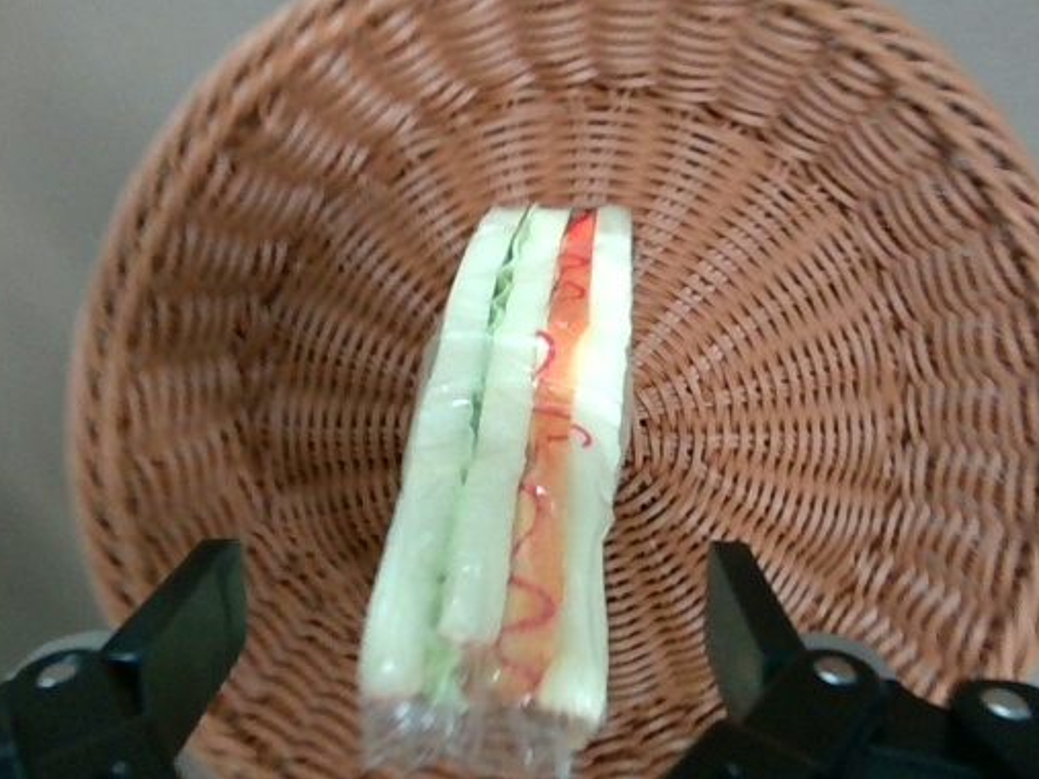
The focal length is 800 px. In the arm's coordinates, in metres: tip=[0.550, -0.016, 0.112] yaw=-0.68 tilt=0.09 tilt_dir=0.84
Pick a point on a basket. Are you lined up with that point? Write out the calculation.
Basket: at (865, 372)
Where the gripper would land: (481, 554)
Offset right in the image ≈ 0.121 m
Offset up in the image ≈ 0.019 m
Image right, in the arm's axes = (cos(yaw), sin(yaw)) = (cos(-0.68), sin(-0.68)) = (0.778, -0.629)
Image up, in the arm's axes = (-sin(yaw), cos(yaw)) = (0.629, 0.778)
Move = offset right × image right + offset up × image up = 0.121 × (0.778, -0.629) + 0.019 × (0.629, 0.778) = (0.106, -0.061) m
Target = tip + move = (0.550, -0.016) + (0.106, -0.061) = (0.656, -0.077) m
Length of the move = √(0.106² + (-0.061)²) = 0.122 m
Lined up (within 0.02 m)? 0.122 ≥ 0.02, so no
